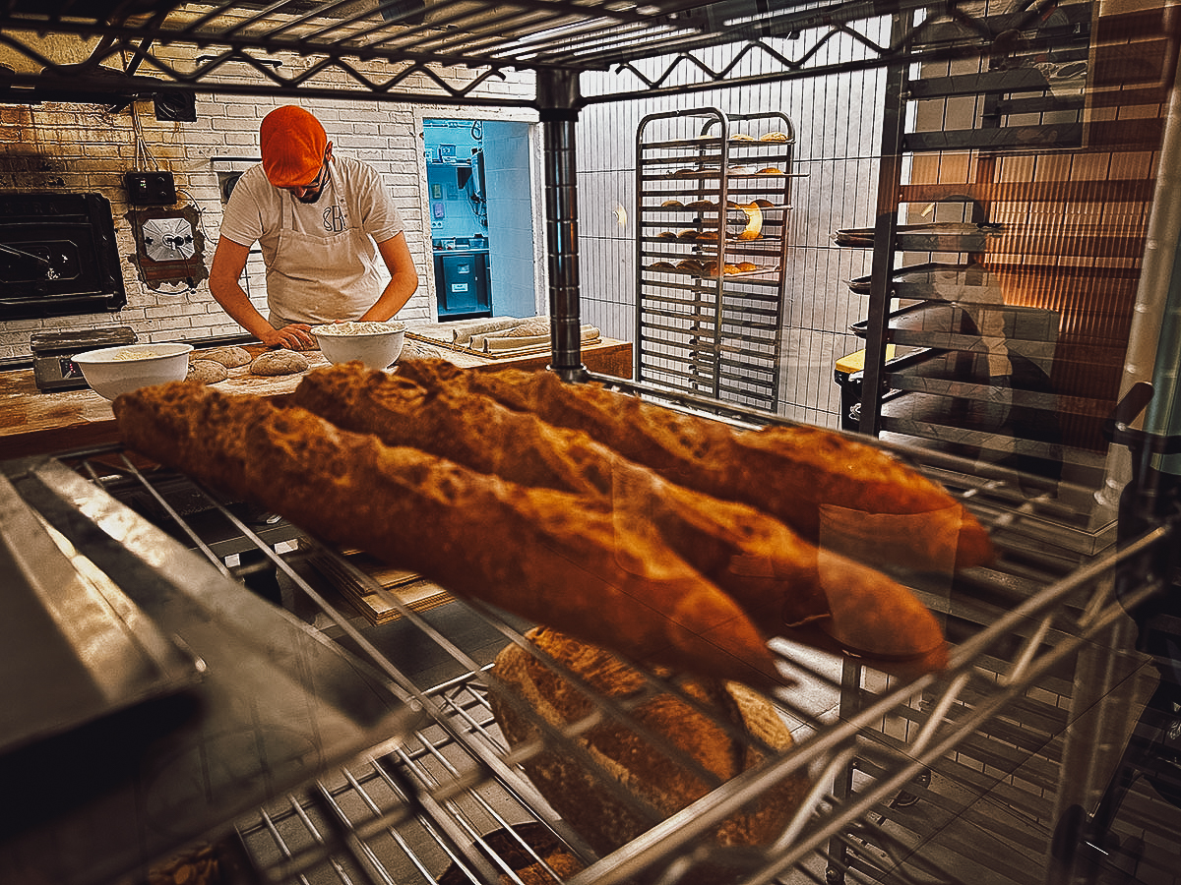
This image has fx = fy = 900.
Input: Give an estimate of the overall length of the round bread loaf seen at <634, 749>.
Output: 23.1 centimetres
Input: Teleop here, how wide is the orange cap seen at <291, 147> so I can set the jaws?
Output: 19.4 centimetres
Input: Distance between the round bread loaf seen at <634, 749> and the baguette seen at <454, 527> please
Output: 20.7 centimetres
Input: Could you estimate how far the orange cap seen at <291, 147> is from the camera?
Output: 252.2 centimetres
